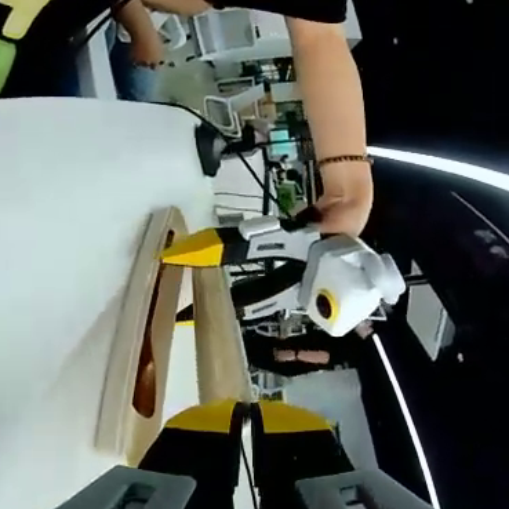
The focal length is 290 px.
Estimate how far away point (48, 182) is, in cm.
13.3
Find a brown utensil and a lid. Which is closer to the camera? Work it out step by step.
Brown utensil: at (146, 382), depth ~ 18.8 cm
Lid: at (218, 338), depth ~ 16.5 cm
Depths: 16.5 < 18.8
Closer to the camera: lid
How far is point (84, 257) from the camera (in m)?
0.169
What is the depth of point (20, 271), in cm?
11.1
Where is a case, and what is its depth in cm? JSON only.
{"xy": [126, 355], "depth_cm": 17.9}
